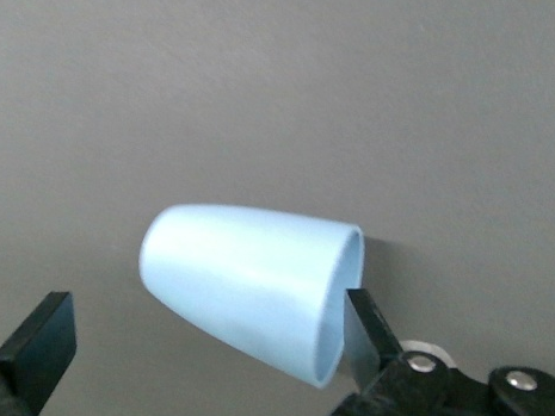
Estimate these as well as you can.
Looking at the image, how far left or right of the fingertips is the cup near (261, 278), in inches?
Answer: right by 0.8
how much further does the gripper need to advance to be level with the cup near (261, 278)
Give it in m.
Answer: 0.045
